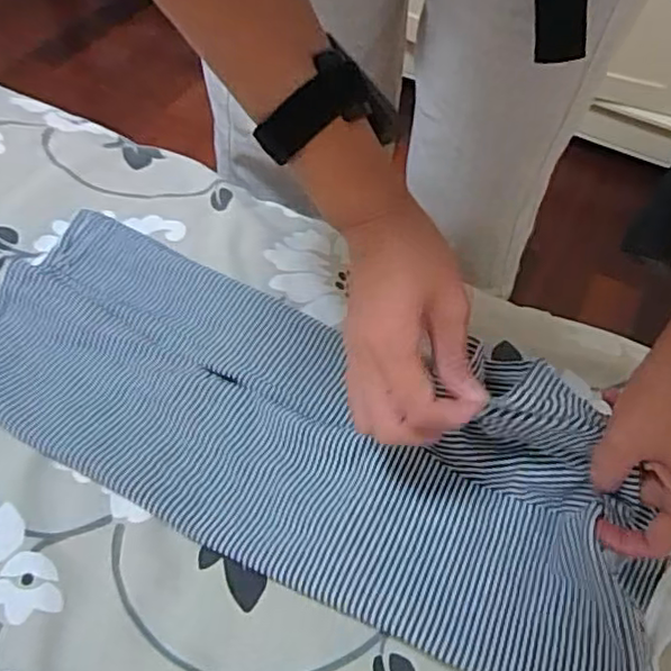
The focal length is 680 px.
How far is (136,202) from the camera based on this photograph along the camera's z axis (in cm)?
62.5

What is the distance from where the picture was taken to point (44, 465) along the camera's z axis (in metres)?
0.47

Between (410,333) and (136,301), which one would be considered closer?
(410,333)

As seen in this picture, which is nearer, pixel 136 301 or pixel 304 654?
pixel 304 654

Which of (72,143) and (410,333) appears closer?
(410,333)

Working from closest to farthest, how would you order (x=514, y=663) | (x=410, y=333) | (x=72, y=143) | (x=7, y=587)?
(x=410, y=333), (x=514, y=663), (x=7, y=587), (x=72, y=143)

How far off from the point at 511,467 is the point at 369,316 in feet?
0.47

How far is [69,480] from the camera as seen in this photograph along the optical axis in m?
0.46

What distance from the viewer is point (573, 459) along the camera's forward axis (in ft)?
1.31

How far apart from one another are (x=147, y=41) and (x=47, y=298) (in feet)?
4.87

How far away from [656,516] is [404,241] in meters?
0.21

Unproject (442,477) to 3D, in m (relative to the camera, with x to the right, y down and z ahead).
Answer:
(0.070, 0.092, 0.432)

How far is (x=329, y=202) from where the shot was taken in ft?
1.23

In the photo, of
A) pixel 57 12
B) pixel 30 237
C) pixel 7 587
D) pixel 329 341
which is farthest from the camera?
pixel 57 12

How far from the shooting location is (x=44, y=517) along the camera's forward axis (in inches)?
17.61

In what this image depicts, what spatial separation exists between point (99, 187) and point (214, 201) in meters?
0.10

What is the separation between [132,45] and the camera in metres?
1.80

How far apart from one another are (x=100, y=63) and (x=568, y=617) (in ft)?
5.65

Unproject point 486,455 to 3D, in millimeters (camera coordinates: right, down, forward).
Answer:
(97, 77, 424)

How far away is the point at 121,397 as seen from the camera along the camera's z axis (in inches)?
19.57

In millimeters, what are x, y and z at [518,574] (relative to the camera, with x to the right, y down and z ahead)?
(113, 147, 402)

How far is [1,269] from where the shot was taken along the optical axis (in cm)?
57.9

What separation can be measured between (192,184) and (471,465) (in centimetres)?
37.9
